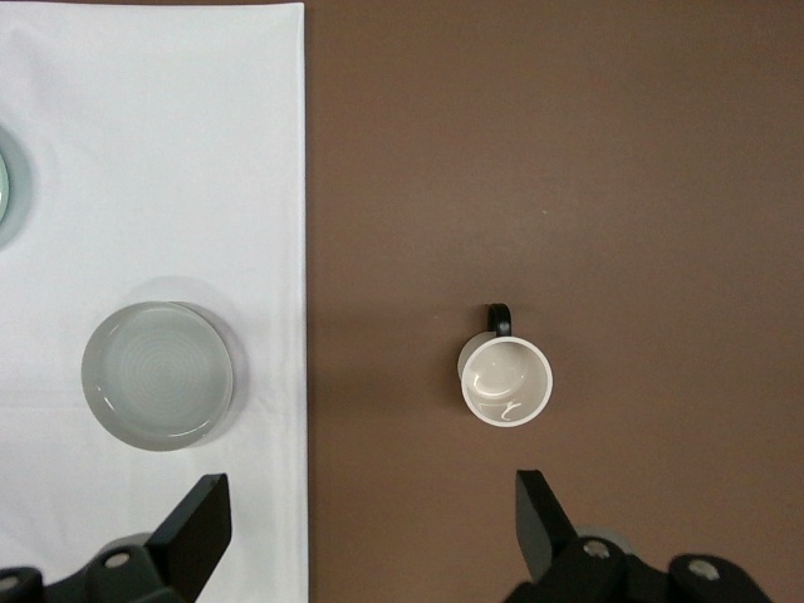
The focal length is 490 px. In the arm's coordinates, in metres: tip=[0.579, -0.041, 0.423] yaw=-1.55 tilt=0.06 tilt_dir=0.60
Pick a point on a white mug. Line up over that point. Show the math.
White mug: at (504, 371)
Spot straight below the gripper: (404, 328)
Offset right in the image ~ 0.121 m
Offset up in the image ~ -0.055 m
Image right, in the arm's axes = (cos(yaw), sin(yaw)) = (cos(-1.55), sin(-1.55)) = (0.021, -1.000)
Image up, in the arm's axes = (-sin(yaw), cos(yaw)) = (1.000, 0.021)
Move = offset right * image right + offset up * image up = 0.121 * (0.021, -1.000) + (-0.055) * (1.000, 0.021) = (-0.052, -0.122) m
Goal = tip + move = (0.579, -0.041) + (-0.052, -0.122) = (0.527, -0.163) m
Distance to move = sqrt((-0.052)**2 + (-0.122)**2) = 0.133 m
Lined up to begin with (within 0.02 m)? 0.133 >= 0.02, so no
